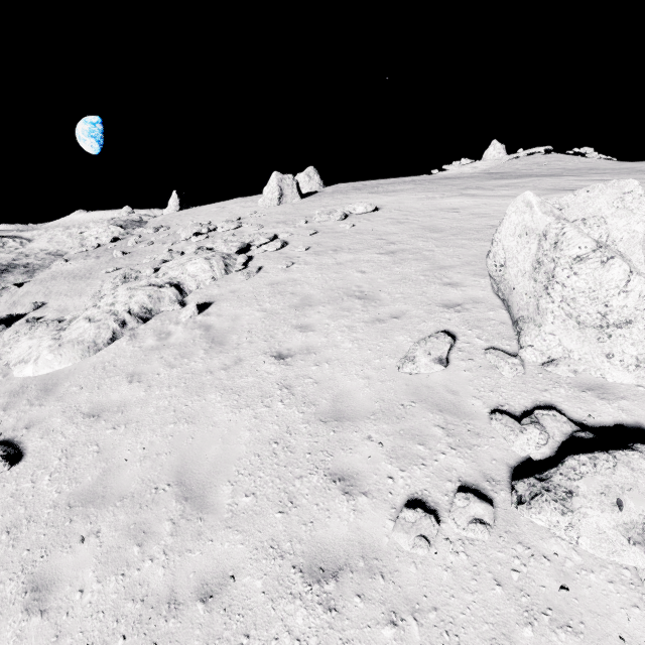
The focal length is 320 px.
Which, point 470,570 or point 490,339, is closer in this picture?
point 470,570

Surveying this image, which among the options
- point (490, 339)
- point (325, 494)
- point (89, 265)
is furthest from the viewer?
point (89, 265)

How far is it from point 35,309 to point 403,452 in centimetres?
1510

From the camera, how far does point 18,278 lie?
55.1ft

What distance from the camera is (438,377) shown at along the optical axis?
236 inches

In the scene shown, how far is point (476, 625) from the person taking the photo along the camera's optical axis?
320 cm

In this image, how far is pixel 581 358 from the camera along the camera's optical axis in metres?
5.43

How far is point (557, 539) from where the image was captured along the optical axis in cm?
365

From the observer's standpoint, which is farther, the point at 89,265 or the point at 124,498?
the point at 89,265

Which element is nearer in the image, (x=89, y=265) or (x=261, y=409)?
(x=261, y=409)

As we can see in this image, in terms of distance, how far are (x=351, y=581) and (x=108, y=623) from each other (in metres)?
2.87

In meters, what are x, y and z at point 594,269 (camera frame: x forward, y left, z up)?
(4.88, -4.11, 0.80)

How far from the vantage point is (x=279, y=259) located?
13.0m

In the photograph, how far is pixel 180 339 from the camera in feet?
29.1

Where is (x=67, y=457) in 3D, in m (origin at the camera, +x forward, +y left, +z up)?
(5.97, 4.73, -2.49)

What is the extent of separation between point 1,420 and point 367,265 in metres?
10.3

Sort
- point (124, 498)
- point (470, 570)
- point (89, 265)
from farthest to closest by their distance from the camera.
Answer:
point (89, 265) > point (124, 498) > point (470, 570)

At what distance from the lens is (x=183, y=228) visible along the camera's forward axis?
69.8 ft

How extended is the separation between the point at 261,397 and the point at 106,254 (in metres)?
18.3

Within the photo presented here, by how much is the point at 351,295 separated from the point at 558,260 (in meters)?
5.00

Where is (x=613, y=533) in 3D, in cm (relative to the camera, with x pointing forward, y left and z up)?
(325, -293, -213)

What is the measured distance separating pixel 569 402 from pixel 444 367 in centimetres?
194

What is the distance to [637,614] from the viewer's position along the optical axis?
307 centimetres
